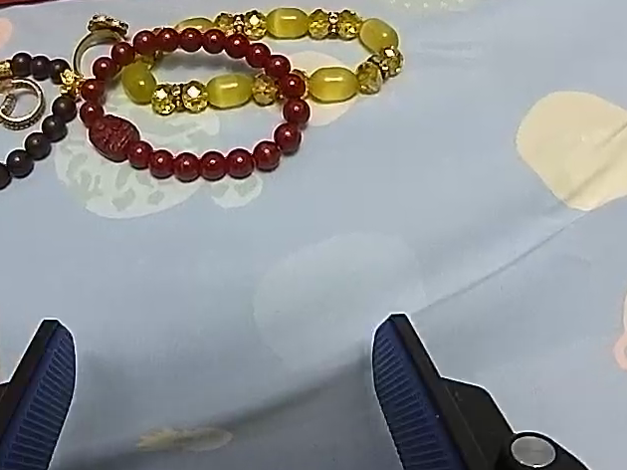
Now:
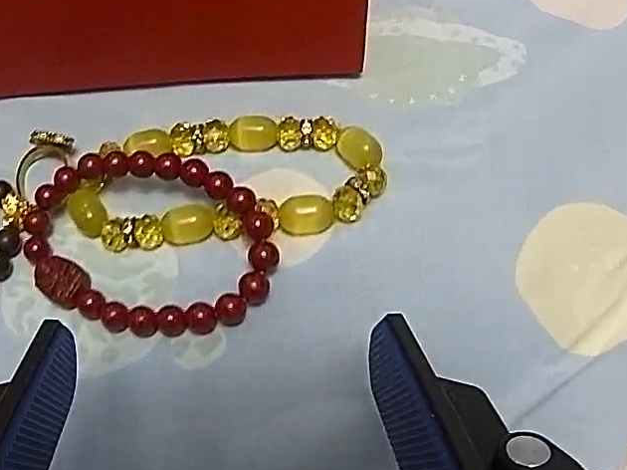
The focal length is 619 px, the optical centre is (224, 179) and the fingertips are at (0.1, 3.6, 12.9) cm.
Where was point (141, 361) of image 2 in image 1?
[184, 202]
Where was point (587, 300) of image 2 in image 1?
[579, 163]
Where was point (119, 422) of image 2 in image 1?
[162, 255]
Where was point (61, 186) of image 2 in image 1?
[117, 59]
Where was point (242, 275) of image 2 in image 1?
[277, 126]
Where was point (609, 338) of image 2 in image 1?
[601, 196]
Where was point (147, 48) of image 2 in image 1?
out of view
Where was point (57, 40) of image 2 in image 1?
out of view
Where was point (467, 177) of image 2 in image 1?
[472, 65]
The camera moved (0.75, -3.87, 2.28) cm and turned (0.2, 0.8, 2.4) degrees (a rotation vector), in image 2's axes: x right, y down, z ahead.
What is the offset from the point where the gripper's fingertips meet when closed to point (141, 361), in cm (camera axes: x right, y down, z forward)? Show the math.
Same point in image 1: (184, 202)
Lens distortion: small
With the camera's turn undone = (184, 202) rotated by (-0.2, -0.8, -2.4) degrees = (176, 206)
Disparity in y = 206 − 361 = -155 px
Pixels from centre = 206 − 179 = 27 px
Depth = (focal length × move down − pixels from centre × move ahead) ÷ disparity = (619 × (-3.87) − 27 × 2.28) ÷ (-155) = (-2395.53 − 61.56) ÷ (-155) = -2457.09 ÷ (-155) = 15.9 cm
Right of the camera ≈ -2.2 cm
Down from the camera ≈ 4.9 cm
Offset = (right, down, depth) − fingertips = (-2.2, 4.9, 15.9) − (0.1, 3.6, 12.9) = (-2.3, 1.3, 3.0) cm
Would closing now pinch that exact spot? no
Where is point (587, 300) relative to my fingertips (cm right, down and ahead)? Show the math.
Same point in image 1: (579, 163)
Lens distortion: too large to triangulate
Estimated depth ≈ 13.7 cm
Right of the camera ≈ 9.3 cm
Down from the camera ≈ 3.1 cm
Offset = (right, down, depth) − fingertips = (9.3, 3.1, 13.7) − (0.1, 3.6, 12.9) = (9.2, -0.5, 0.8) cm
Would closing now pinch that exact spot? no
